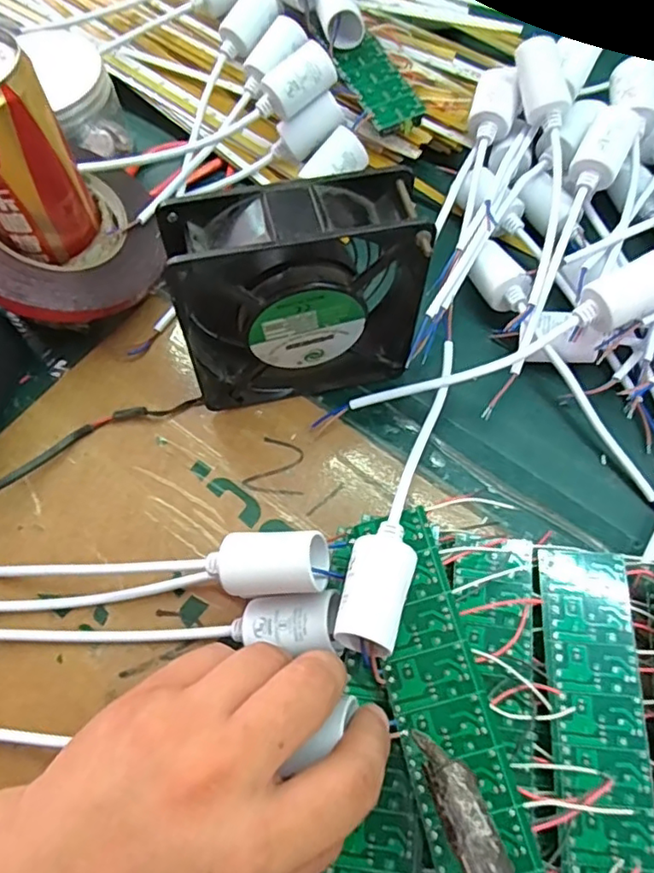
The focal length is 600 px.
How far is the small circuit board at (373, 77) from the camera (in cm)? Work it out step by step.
Opposite edges: (360, 42), (418, 125)
Actual size: about 6.8 cm
Size in the image = sqrt((418 - 360)^2 + (125 - 42)^2) = 101 px
Distance from the camera = focal length * actual size / size in the image = 600 * 6.8 / 101 = 40.4 cm
